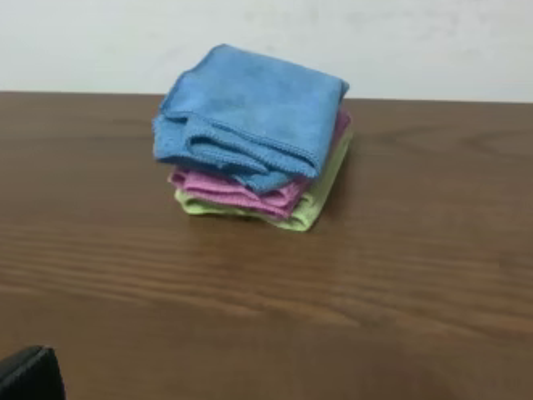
Given the gripper's current pointing direction, how far ahead of the fingertips is the blue cloth at column 253, row 112? Reply in plain English.
Around 30.7 centimeters forward.
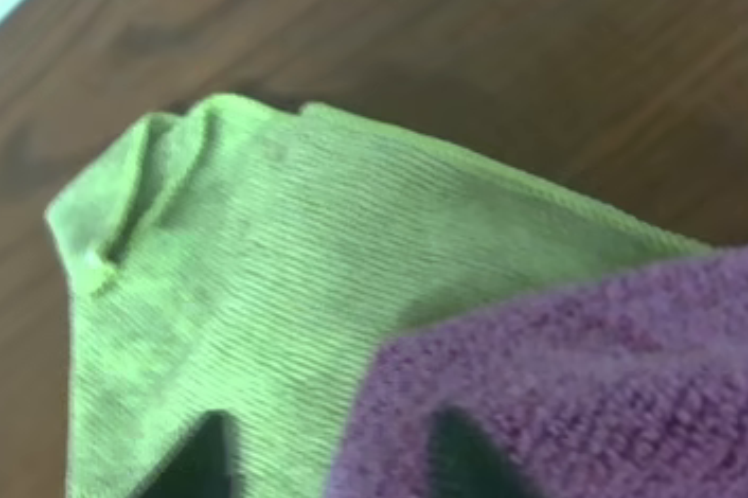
Given the gripper's current pointing direction, how far ahead of the fingertips is the green cloth at column 225, row 253? Reply in plain English.
Around 10.1 centimeters forward.
